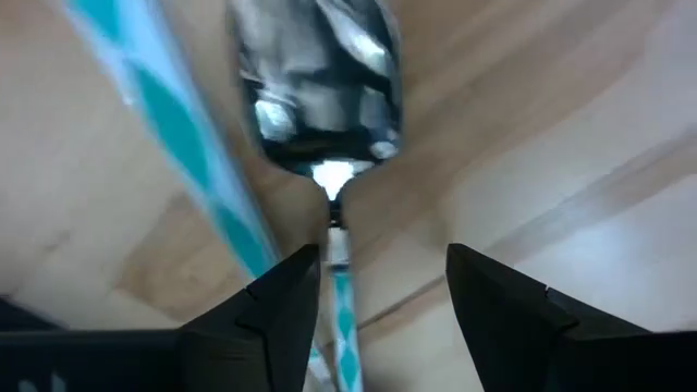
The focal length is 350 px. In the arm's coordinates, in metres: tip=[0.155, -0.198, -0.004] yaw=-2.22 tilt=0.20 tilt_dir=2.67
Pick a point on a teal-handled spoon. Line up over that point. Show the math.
Teal-handled spoon: pixel (322, 98)
Spot straight below the gripper: (383, 258)
Offset right in the picture: about -0.016 m
Offset up in the picture: about 0.052 m
Picture right, in the arm's axes = (cos(yaw), sin(yaw)) = (cos(-2.22), sin(-2.22)) = (-0.605, -0.797)
Picture up, in the arm's axes = (-sin(yaw), cos(yaw)) = (0.797, -0.605)
Move = offset right * picture right + offset up * picture up = -0.016 * (-0.605, -0.797) + 0.052 * (0.797, -0.605) = (0.051, -0.019) m
Goal = tip + move = (0.155, -0.198) + (0.051, -0.019) = (0.206, -0.217) m
Length of the move = sqrt(0.051^2 + (-0.019)^2) = 0.054 m
Lined up before moving (within 0.02 m)? 0.054 >= 0.02, so no
